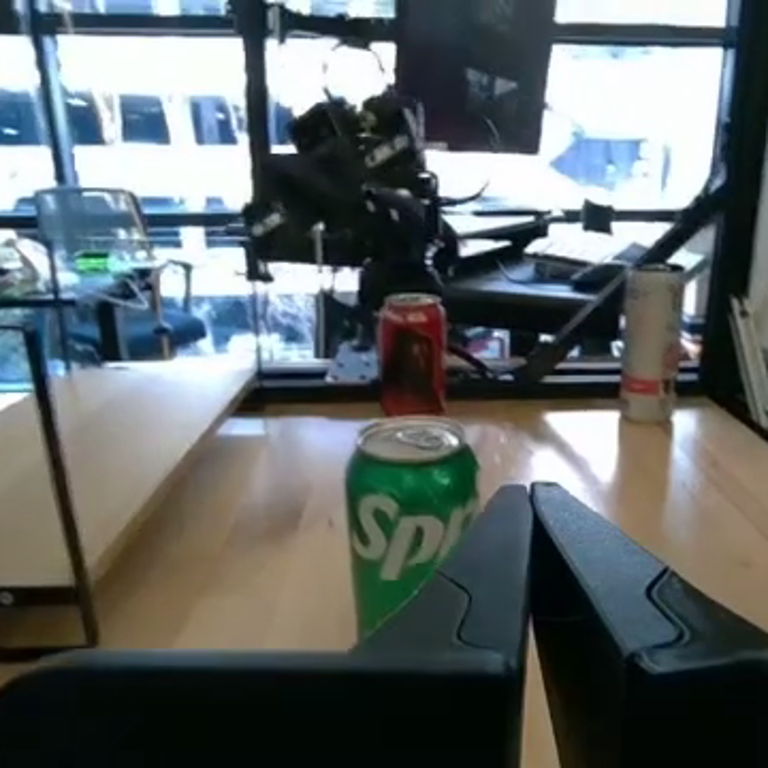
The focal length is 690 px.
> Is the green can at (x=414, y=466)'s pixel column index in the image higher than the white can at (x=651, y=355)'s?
no
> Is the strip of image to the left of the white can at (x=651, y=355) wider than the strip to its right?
yes
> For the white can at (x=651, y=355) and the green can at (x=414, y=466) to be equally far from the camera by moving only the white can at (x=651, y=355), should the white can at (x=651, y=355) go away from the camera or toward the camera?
toward the camera
